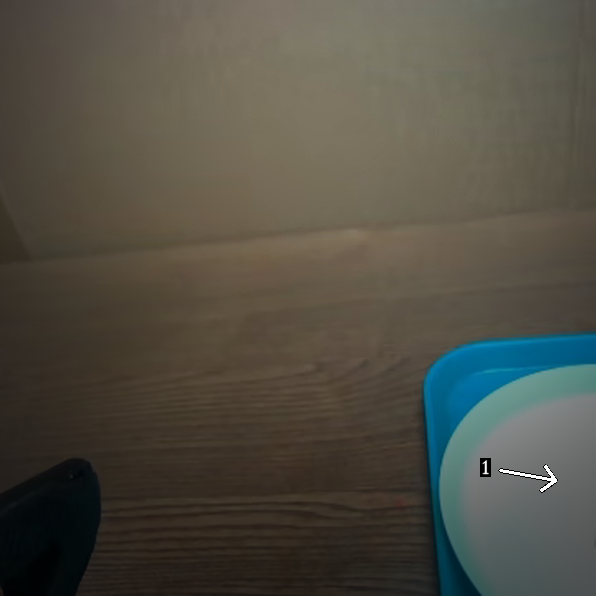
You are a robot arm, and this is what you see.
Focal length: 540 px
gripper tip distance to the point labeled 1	222 millimetres
